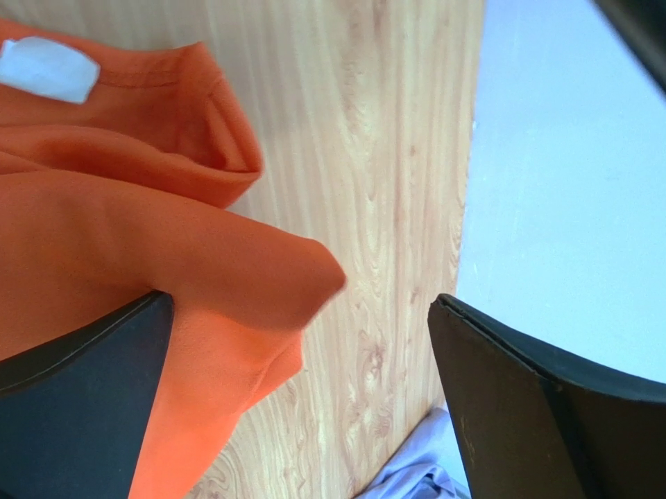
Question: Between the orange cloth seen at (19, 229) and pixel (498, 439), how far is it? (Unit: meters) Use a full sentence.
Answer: Pixel (498, 439) and the orange cloth seen at (19, 229) sit about 0.140m from each other.

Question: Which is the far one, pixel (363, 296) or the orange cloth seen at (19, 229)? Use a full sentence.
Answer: Comparing how far pixel (363, 296) and the orange cloth seen at (19, 229) are from the camera, the farther is pixel (363, 296).

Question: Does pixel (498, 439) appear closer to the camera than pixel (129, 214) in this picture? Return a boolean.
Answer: true

